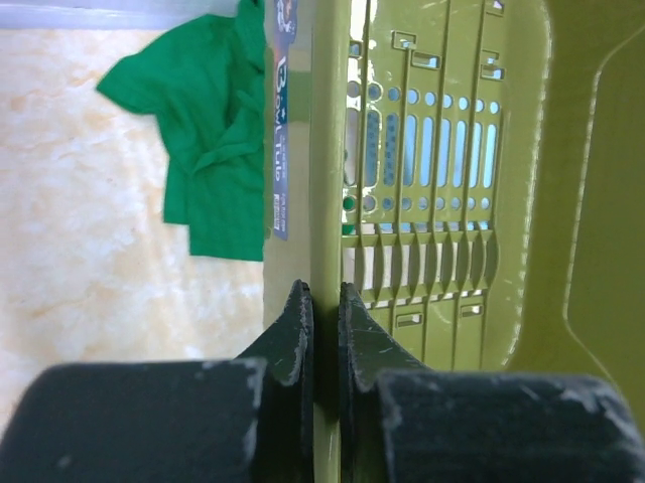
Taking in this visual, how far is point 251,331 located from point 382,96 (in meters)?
0.29

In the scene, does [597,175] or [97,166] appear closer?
[597,175]

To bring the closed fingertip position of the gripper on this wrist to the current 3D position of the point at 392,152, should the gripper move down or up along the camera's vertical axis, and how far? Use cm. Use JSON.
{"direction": "up", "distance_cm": 7.9}

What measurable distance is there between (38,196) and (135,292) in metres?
0.14

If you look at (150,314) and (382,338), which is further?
(150,314)

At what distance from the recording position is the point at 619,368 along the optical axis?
0.27m

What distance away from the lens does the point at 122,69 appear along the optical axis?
44.8 centimetres

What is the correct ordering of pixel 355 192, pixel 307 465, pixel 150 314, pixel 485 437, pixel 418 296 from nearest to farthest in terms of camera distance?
pixel 485 437 → pixel 307 465 → pixel 355 192 → pixel 418 296 → pixel 150 314

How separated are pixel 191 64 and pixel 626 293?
19.08 inches

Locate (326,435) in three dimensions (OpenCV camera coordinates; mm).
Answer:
(-1, 57, 115)

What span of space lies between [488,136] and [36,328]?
0.43 meters

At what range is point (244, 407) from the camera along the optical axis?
34 mm

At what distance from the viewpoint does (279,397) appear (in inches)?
1.83

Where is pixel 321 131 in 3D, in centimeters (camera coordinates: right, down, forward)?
(-0.2, -3.5, 12.3)

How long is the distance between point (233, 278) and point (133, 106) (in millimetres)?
226

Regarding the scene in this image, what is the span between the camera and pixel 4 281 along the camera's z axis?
0.36m

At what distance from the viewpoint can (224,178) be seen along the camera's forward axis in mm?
454

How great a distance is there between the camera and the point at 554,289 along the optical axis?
0.993ft

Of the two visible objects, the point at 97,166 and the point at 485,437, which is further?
the point at 97,166

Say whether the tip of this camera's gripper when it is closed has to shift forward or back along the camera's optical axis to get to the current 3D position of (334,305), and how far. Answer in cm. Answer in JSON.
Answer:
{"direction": "back", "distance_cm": 2.9}

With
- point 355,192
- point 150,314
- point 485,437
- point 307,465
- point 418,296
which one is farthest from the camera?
point 150,314

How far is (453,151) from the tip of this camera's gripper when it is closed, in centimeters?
18.2

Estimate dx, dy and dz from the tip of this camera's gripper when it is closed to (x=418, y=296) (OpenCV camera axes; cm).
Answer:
(6.6, 2.1, 13.9)

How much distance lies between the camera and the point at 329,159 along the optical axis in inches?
4.86

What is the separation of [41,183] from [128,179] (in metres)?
0.08

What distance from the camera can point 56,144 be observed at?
41.0 cm

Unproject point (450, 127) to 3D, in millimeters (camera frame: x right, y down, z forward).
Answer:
(88, -82, 279)
